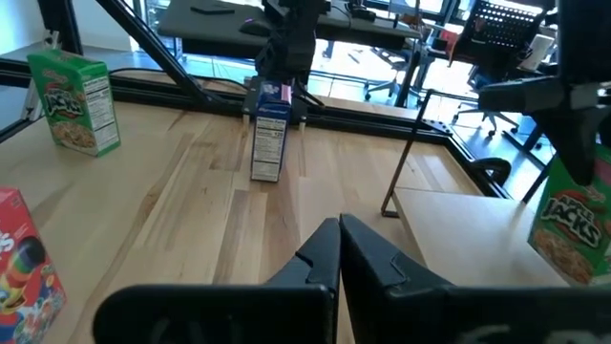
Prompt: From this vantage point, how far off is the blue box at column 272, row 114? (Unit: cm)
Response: About 38.2 cm

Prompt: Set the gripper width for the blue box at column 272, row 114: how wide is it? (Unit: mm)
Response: About 39 mm

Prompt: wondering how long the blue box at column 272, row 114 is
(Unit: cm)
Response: About 13.8 cm

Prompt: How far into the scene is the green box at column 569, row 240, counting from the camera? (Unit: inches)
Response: About 11.7 in

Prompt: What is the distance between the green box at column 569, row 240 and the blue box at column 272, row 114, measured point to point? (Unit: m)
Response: About 0.338 m

